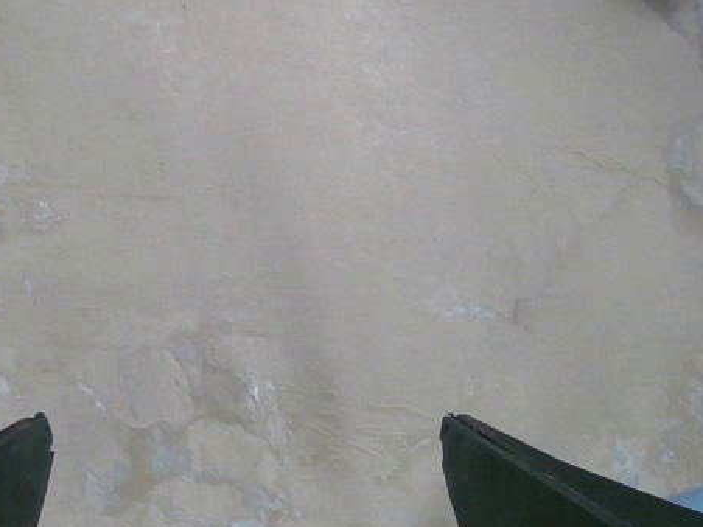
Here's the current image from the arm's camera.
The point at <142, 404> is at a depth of 279 millimeters.
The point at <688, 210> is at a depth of 348 millimeters.
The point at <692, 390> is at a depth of 333 millimeters.
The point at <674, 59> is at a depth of 361 millimeters.
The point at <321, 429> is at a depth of 294 millimeters.
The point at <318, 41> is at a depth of 322 millimeters.
